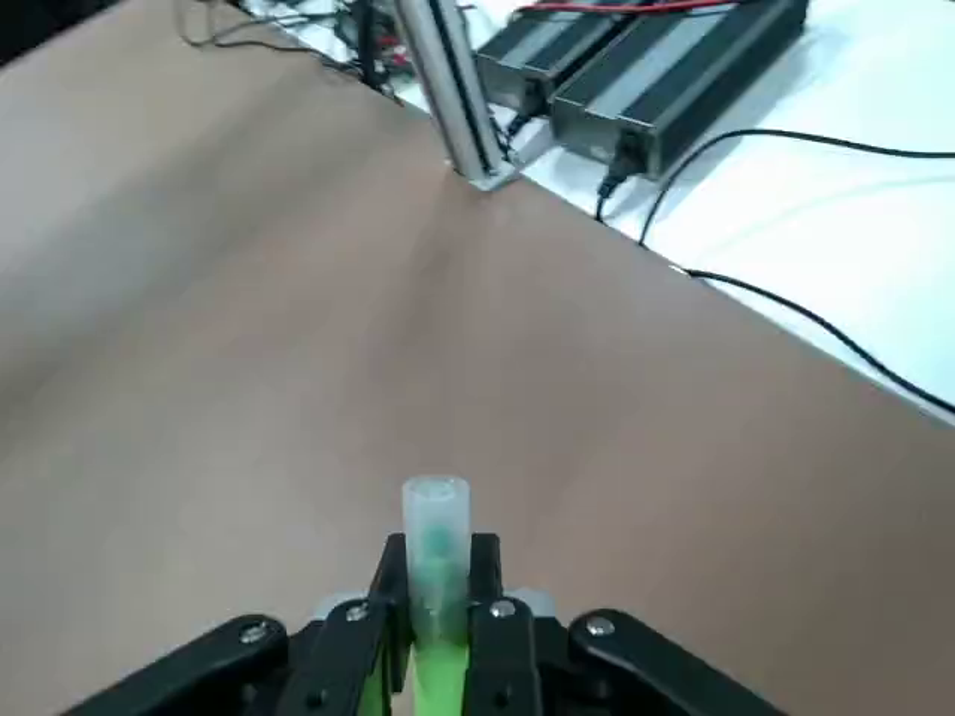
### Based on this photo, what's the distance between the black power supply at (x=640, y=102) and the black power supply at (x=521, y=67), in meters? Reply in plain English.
Close to 0.146 meters.

